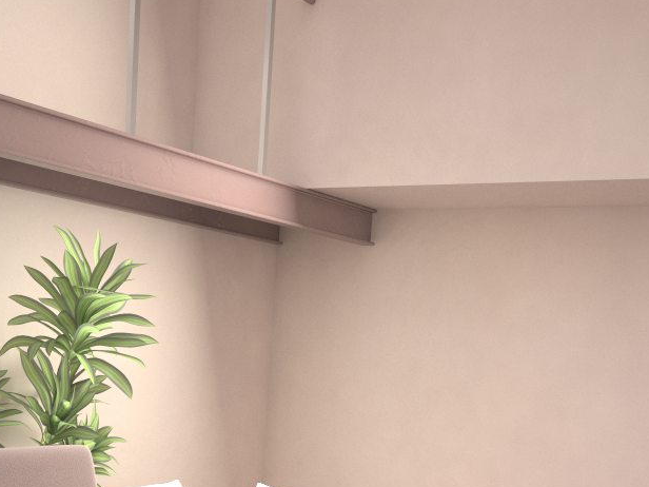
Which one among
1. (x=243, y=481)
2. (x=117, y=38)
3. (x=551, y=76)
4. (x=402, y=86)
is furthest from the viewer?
(x=243, y=481)

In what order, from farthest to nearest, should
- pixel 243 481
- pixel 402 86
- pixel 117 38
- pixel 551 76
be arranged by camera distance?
pixel 243 481 → pixel 117 38 → pixel 402 86 → pixel 551 76

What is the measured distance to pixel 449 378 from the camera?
17.7 feet

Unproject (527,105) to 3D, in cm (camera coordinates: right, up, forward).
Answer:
(93, 61, 460)

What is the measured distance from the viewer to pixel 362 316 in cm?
580

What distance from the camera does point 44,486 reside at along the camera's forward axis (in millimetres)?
3605

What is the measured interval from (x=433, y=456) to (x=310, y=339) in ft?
3.70

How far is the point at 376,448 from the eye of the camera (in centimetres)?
561

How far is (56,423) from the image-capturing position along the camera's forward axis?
3.97 meters

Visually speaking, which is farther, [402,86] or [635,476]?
[402,86]

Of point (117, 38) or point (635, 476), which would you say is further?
point (117, 38)

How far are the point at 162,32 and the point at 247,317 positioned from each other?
1.63m

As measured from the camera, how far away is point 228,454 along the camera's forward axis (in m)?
5.83

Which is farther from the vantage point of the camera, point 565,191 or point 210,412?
point 210,412

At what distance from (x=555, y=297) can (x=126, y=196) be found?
2304 mm

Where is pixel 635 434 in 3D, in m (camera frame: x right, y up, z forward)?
(1.59, -0.95, 4.72)

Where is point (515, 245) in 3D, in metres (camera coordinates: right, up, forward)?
(1.04, -0.01, 5.27)

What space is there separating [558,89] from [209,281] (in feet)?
7.56

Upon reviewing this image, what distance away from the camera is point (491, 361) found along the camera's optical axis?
17.2 ft

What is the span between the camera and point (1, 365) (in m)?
4.59

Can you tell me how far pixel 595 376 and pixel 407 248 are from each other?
138 centimetres

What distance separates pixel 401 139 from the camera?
4.98 metres

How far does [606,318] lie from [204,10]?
2827mm
